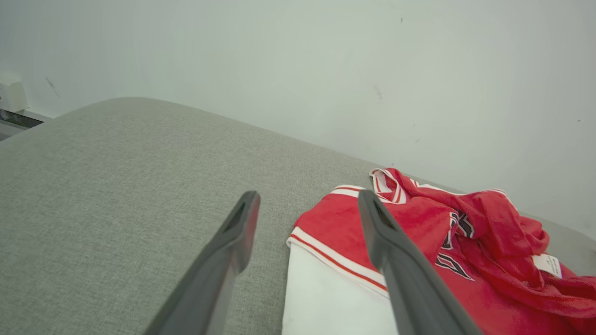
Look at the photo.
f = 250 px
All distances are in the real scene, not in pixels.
### Give an estimate of the distance between the spot at [452, 66] and the spot at [277, 101]. Write numbers in words.
four hundred thirty-four millimetres

### Which is farther away in this picture, the spot at [452, 66] or the spot at [49, 239]?
the spot at [452, 66]

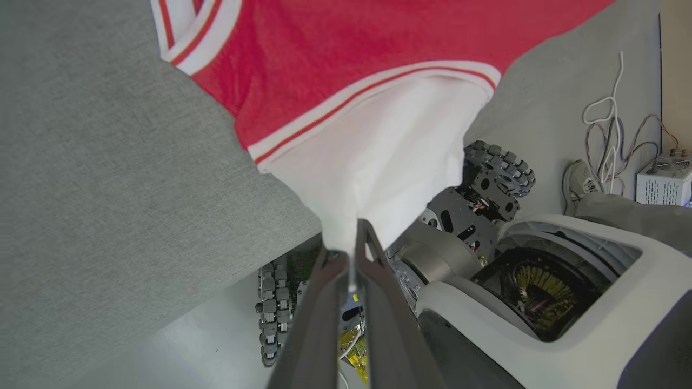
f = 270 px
### Give an estimate of the distance between the spot at [74, 316] and the spot at [215, 107]. Write numbers in words.
one hundred eighty-two millimetres

### Which is farther away in this picture, the spot at [74, 316] or the spot at [563, 146]?
the spot at [563, 146]

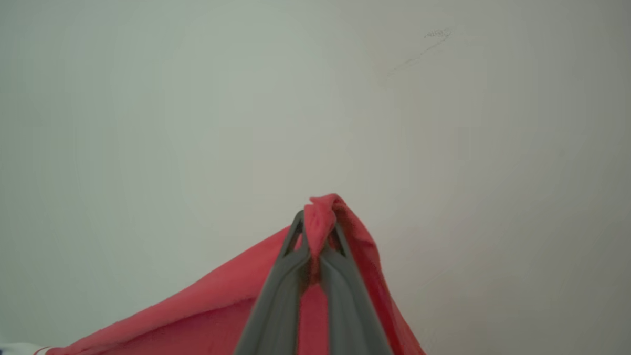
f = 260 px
### Give an estimate of the distance between the spot at [480, 311] and the spot at [456, 248]. Write numbers in words.
eighty-seven millimetres

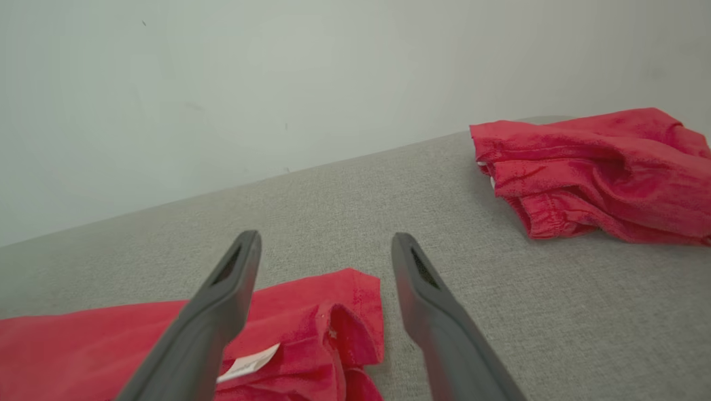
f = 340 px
### Give an estimate of the distance between the spot at [314, 141] and the spot at [302, 88]. Write numbers in words.
one hundred four millimetres

